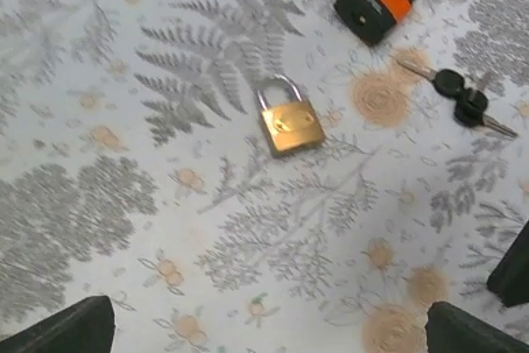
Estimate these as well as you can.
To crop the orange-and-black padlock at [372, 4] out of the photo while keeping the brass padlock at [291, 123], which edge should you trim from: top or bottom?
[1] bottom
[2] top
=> 2
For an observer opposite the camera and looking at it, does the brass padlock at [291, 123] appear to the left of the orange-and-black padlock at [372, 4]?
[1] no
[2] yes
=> 1
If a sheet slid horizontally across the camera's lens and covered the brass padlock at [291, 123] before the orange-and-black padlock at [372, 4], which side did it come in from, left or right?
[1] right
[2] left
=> 2
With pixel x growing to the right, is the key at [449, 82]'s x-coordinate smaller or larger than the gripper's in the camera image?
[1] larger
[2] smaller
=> 1
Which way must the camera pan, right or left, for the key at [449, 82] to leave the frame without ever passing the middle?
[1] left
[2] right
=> 1
